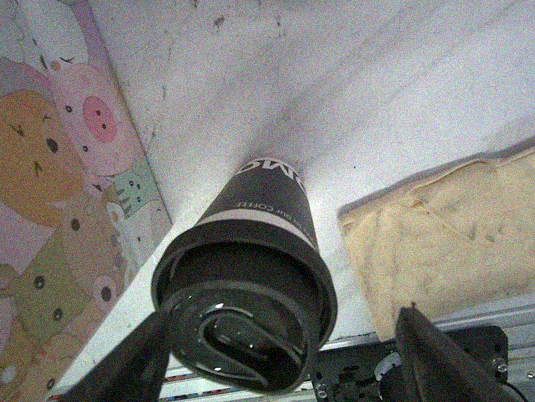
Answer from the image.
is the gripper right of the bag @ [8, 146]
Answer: yes
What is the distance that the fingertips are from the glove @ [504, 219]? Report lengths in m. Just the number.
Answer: 0.22
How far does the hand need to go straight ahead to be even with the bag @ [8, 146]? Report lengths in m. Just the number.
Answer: 0.05
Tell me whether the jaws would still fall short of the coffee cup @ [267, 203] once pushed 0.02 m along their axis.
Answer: yes
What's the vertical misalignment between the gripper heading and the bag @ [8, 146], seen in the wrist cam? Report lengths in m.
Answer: 0.04 up
